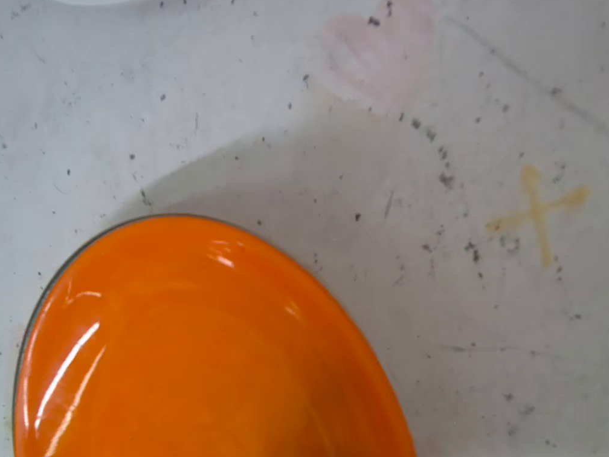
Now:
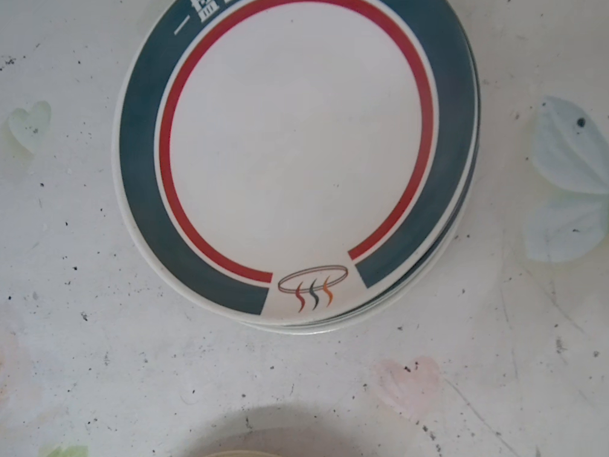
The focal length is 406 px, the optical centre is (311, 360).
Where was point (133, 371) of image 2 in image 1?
out of view
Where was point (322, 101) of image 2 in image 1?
out of view
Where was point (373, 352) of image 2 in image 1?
[312, 13]
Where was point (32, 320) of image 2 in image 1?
out of view
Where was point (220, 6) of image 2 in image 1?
out of view
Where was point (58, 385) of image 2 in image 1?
out of view
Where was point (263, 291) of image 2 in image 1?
out of view
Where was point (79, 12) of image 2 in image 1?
out of view
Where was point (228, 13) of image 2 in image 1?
out of view
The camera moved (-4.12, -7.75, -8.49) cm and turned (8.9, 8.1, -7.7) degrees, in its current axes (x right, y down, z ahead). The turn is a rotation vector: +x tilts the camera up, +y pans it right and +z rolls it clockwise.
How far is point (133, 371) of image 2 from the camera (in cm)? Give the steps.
Same point in image 1: out of view, so can't triangulate
Depth by eye ≈ 25.2 cm
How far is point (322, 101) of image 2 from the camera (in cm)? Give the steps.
Same point in image 1: out of view, so can't triangulate
Depth by eye ≈ 20.9 cm
